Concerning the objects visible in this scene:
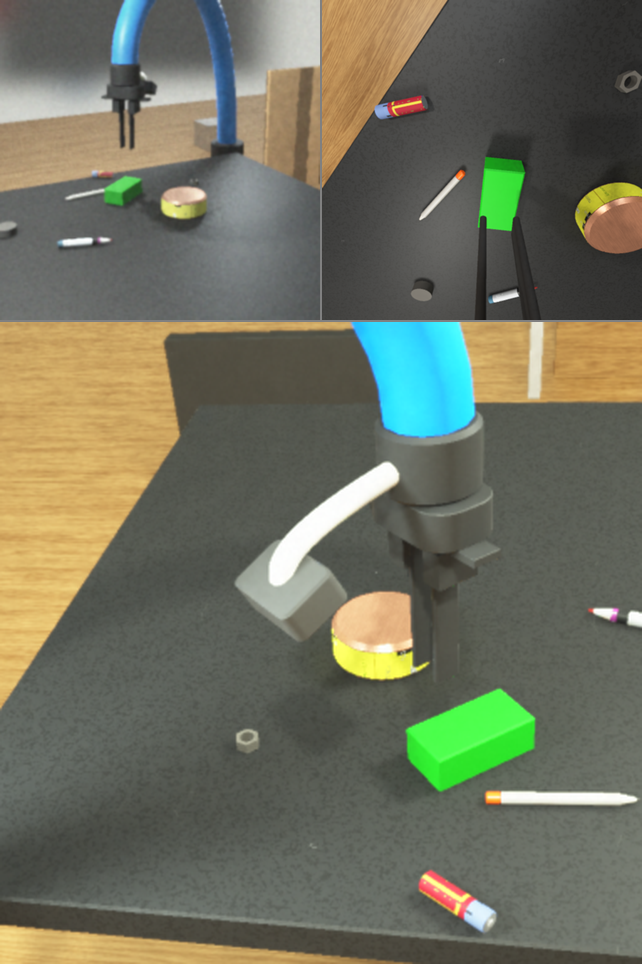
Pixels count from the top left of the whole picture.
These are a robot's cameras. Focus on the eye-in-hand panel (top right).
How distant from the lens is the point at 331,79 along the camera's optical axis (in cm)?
92.5

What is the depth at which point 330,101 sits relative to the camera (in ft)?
3.20

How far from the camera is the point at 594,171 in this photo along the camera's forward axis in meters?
0.21

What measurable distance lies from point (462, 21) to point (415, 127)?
0.11 meters

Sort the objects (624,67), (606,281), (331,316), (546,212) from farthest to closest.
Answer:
1. (331,316)
2. (606,281)
3. (546,212)
4. (624,67)

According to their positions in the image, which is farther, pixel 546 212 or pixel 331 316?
pixel 331 316

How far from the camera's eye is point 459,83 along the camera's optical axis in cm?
18.2

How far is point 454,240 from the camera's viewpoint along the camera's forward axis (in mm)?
278

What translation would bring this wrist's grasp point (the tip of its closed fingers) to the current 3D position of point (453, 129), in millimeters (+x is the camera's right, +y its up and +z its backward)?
(-43, 79, -72)

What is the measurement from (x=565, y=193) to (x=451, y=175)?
0.14m

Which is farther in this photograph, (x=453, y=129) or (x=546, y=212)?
(x=546, y=212)

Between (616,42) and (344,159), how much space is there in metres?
0.31

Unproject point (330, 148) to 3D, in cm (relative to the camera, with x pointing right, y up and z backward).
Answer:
(-89.4, 6.9, -109.4)

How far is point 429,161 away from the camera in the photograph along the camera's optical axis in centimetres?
22.1

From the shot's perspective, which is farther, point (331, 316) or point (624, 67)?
point (331, 316)

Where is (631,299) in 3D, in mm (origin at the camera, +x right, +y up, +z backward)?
(257, -240, -318)

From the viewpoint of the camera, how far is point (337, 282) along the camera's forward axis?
34.2cm

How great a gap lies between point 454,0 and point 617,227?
27.4 cm

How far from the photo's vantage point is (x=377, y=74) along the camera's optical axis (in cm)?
90.4

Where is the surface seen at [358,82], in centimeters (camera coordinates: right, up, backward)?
(-61.8, 38.9, -92.4)

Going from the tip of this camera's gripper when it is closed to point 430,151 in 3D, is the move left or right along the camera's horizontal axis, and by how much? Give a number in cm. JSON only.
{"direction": "left", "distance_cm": 7.2}

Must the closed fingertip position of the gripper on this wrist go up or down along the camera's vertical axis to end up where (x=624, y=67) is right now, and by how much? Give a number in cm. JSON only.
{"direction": "up", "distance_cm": 13.1}

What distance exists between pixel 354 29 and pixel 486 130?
3.326 feet

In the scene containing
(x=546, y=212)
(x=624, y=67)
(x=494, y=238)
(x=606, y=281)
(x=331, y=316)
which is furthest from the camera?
(x=331, y=316)

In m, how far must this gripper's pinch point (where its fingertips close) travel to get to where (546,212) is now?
0.14

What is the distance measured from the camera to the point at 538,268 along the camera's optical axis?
0.969 feet

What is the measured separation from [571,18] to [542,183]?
16.4 centimetres
